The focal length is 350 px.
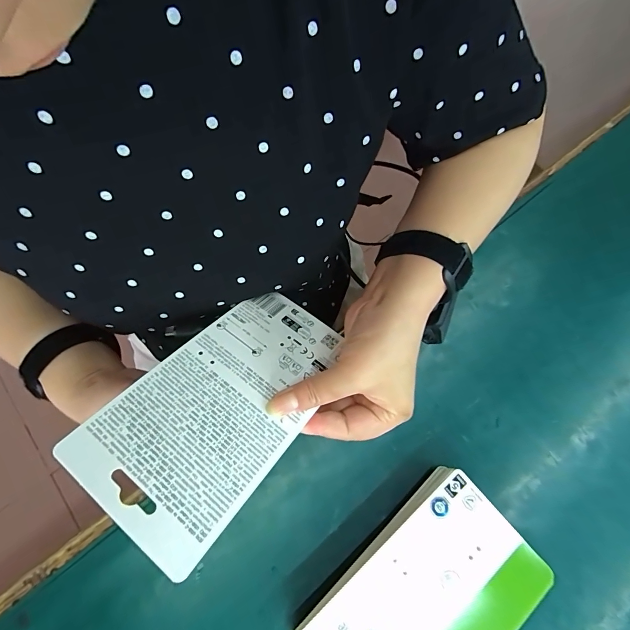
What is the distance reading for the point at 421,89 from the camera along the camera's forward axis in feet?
0.708

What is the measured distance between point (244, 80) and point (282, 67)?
0.020 m

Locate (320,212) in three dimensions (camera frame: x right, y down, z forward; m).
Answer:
(0.004, -0.070, 0.236)

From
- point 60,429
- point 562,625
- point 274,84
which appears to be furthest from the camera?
point 60,429

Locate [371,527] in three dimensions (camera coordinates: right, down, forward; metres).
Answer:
(0.048, 0.181, 0.294)

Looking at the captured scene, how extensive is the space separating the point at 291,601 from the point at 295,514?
64 mm

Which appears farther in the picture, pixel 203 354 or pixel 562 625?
pixel 562 625

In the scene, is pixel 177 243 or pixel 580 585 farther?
pixel 580 585

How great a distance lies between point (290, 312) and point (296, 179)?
0.354 feet

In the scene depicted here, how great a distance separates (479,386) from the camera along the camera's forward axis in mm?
324

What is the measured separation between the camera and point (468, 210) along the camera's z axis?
0.271m

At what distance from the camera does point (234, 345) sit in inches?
9.86

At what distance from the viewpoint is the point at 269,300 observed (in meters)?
0.287

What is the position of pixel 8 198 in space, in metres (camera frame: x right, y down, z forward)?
(-0.161, -0.061, 0.182)

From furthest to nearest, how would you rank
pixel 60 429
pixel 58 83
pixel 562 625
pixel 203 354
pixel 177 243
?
pixel 60 429, pixel 562 625, pixel 203 354, pixel 177 243, pixel 58 83

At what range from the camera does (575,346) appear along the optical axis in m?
0.345

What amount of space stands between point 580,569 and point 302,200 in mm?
376

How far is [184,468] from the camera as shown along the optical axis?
19.6cm

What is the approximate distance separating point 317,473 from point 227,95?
281 mm

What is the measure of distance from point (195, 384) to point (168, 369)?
0.021 m

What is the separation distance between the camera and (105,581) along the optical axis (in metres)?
0.281

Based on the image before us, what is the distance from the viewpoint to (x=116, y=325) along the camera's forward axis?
0.268 meters

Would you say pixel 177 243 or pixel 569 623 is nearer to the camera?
pixel 177 243
